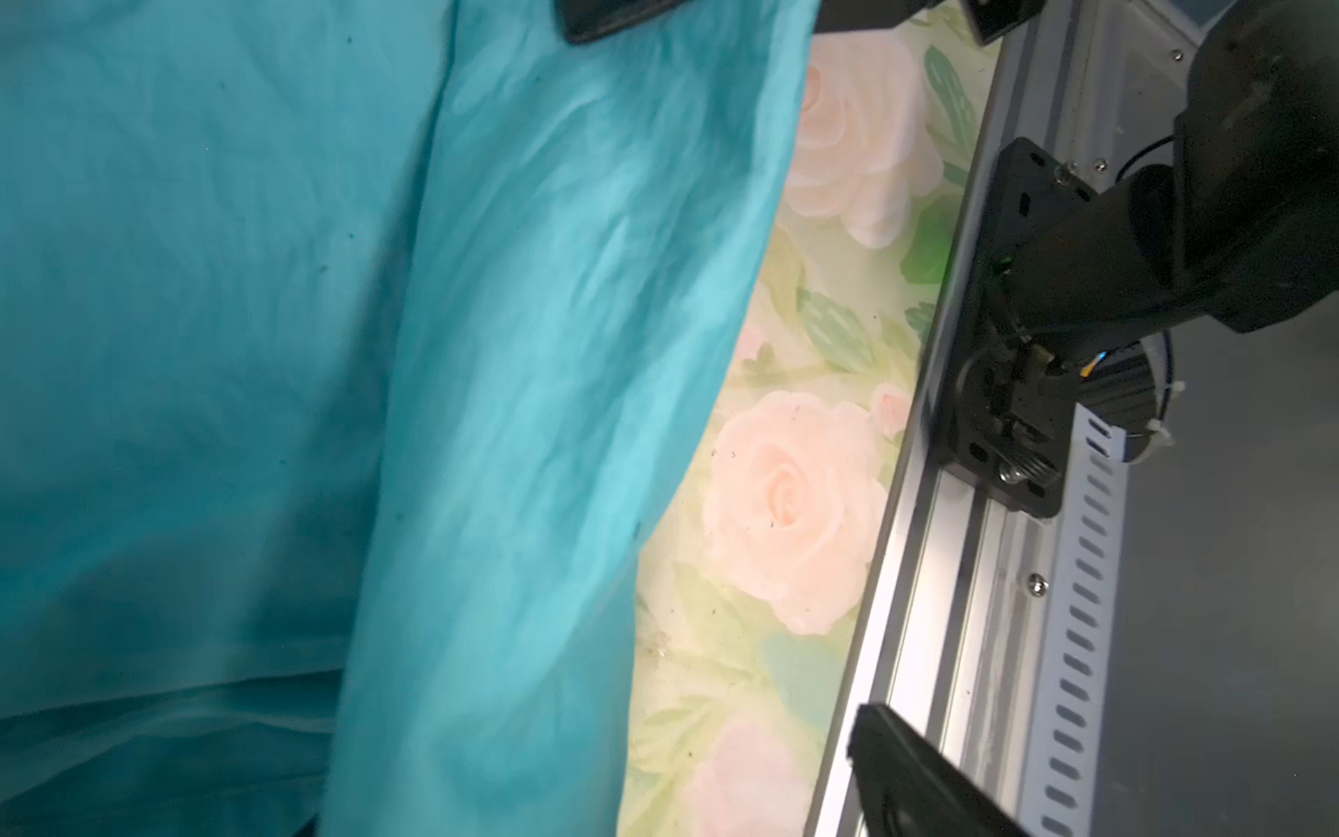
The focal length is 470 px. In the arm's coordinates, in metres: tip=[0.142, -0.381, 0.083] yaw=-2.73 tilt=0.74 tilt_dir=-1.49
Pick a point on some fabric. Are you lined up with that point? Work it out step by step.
Fabric: pixel (760, 550)
Where the gripper would land if it went straight down: (598, 640)
Gap right in the image ≈ 0.065 m
Gap up in the image ≈ 0.028 m
Image right, in the arm's axes = (cos(yaw), sin(yaw)) = (cos(-2.73), sin(-2.73)) = (-0.916, -0.400)
Image up, in the arm's axes = (-sin(yaw), cos(yaw)) = (0.400, -0.916)
Move = gap right · image right + gap up · image up = 0.065 · (-0.916, -0.400) + 0.028 · (0.400, -0.916) = (-0.048, -0.052) m
New position = tip + move = (0.142, -0.381) + (-0.048, -0.052) = (0.094, -0.433) m
Distance to move = √((-0.048)² + (-0.052)²) = 0.071 m
Lined up (within 0.02 m)? 0.071 ≥ 0.02, so no
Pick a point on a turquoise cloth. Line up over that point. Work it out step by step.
Turquoise cloth: pixel (295, 190)
Where the gripper would land if it went straight down: (598, 640)
Gap right in the image ≈ -0.090 m
Gap up in the image ≈ 0.116 m
Image right, in the arm's axes = (cos(yaw), sin(yaw)) = (cos(-2.73), sin(-2.73)) = (-0.916, -0.400)
Image up, in the arm's axes = (-sin(yaw), cos(yaw)) = (0.400, -0.916)
Move = gap right · image right + gap up · image up = -0.090 · (-0.916, -0.400) + 0.116 · (0.400, -0.916) = (0.129, -0.070) m
New position = tip + move = (0.142, -0.381) + (0.129, -0.070) = (0.271, -0.451) m
Distance to move = √(0.129² + (-0.070)²) = 0.147 m
Lined up before moving (within 0.02 m)? 0.147 ≥ 0.02, so no
